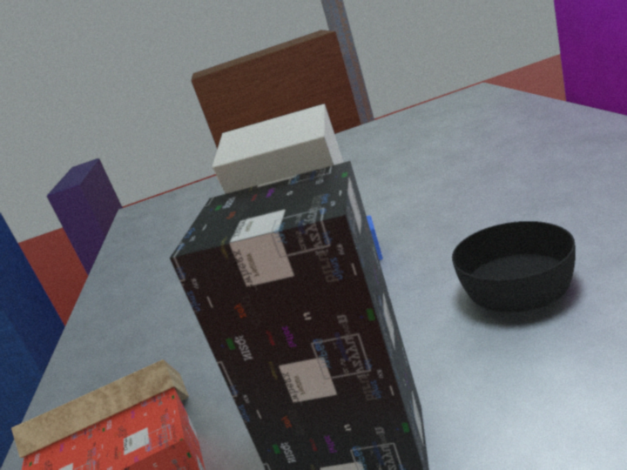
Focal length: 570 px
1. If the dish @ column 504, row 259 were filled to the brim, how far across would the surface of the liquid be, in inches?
about 4.1 inches
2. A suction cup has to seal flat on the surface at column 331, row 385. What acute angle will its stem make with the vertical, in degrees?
about 90 deg
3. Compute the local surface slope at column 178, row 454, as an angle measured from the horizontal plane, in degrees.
about 90 deg
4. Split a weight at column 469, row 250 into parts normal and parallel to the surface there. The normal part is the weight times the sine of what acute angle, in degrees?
about 8 deg
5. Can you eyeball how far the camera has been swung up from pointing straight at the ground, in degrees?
about 67 deg
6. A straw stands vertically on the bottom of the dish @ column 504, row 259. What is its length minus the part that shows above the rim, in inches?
about 1.3 inches
